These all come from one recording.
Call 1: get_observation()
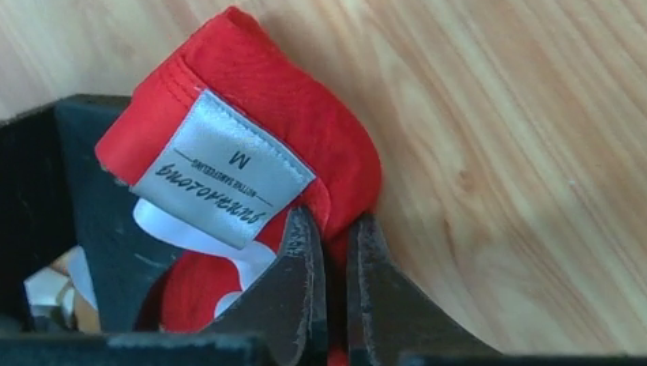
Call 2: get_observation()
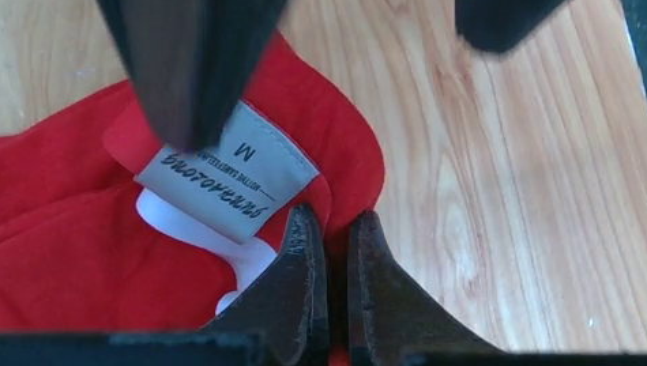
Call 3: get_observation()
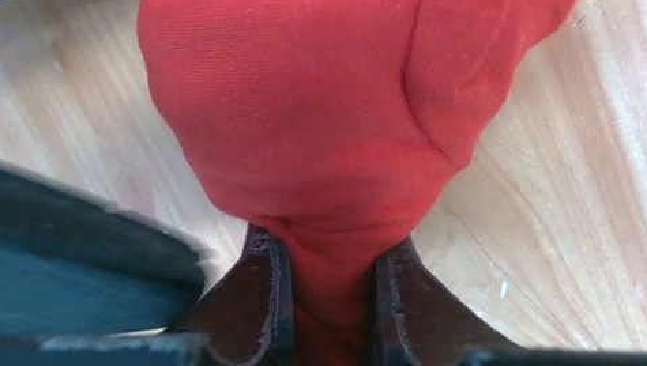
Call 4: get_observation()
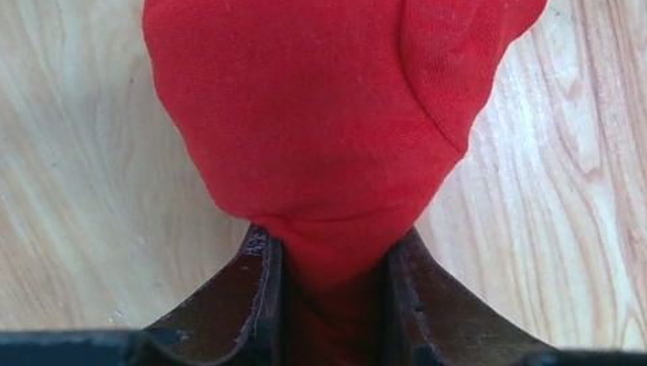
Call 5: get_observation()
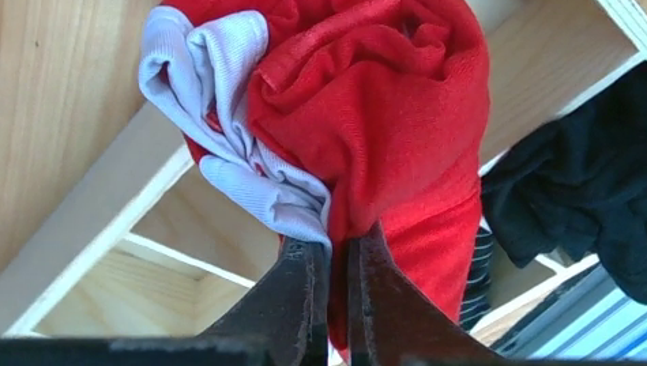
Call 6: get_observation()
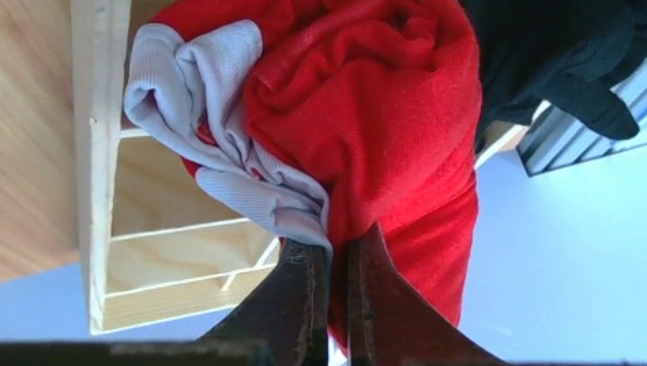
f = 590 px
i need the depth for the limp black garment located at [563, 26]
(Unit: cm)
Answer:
13.6
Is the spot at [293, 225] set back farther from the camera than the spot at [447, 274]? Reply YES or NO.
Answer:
NO
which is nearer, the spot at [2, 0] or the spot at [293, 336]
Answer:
spot at [293, 336]
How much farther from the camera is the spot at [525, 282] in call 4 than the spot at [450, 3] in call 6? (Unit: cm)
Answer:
4.8
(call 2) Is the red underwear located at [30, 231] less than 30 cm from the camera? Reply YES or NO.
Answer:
YES
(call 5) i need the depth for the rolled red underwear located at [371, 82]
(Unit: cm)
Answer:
11.7
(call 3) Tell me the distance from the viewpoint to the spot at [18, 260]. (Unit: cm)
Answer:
6.8
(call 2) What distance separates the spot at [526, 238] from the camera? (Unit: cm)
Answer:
18.9
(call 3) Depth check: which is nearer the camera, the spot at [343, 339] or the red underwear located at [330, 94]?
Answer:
red underwear located at [330, 94]
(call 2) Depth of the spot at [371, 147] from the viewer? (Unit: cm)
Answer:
13.8
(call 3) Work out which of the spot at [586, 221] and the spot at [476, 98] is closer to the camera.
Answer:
spot at [476, 98]
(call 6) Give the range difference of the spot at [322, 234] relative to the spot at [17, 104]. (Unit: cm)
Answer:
-10.1
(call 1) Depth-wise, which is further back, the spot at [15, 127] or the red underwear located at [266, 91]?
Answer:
spot at [15, 127]
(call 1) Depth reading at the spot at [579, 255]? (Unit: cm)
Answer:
12.7
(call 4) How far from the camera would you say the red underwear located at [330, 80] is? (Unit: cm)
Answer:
9.5
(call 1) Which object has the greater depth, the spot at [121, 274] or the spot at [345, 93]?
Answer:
spot at [121, 274]
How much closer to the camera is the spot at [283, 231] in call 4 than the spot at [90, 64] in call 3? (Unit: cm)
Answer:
6.6
